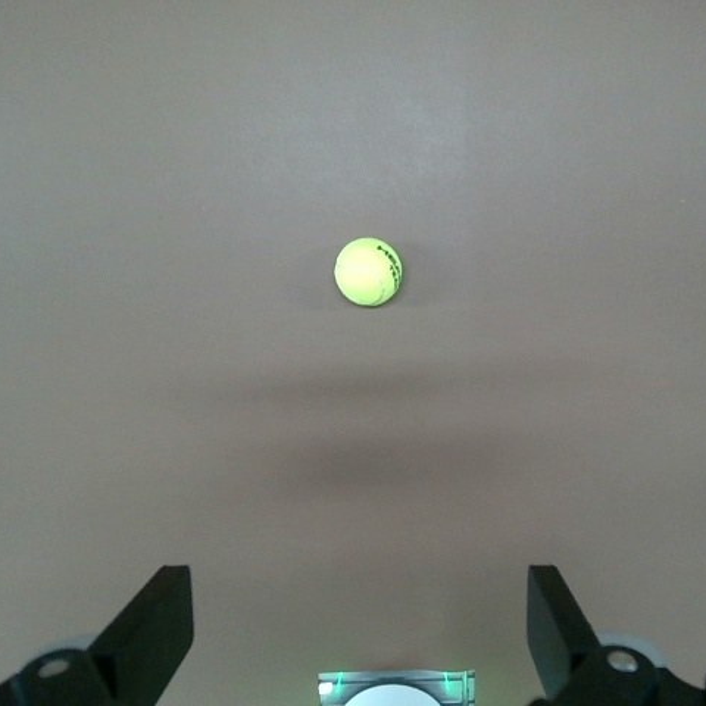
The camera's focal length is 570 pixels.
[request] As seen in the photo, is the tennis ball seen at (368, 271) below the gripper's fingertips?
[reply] No.
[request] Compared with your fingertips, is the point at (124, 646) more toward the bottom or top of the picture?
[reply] The point at (124, 646) is nearer the bottom of the picture than the fingertips.
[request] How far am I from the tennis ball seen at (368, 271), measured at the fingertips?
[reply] Distance is 40.1 cm.
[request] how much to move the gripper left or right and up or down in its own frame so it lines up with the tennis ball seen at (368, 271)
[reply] It's 1.8 cm left and 11.2 cm up.
